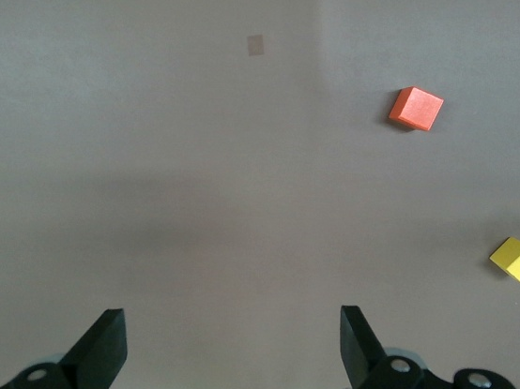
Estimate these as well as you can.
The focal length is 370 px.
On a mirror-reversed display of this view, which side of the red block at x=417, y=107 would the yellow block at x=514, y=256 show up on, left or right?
left
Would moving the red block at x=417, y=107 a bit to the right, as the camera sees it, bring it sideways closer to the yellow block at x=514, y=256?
yes
